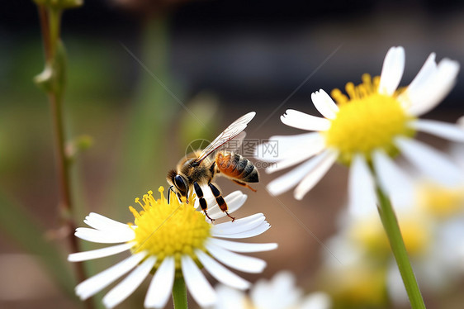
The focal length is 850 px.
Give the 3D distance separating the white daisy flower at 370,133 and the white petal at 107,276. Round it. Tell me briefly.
approx 0.03 m
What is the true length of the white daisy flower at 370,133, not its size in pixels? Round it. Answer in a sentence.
It comes to about 0.02 m.
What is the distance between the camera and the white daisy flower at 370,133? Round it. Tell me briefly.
0.09 m from the camera.
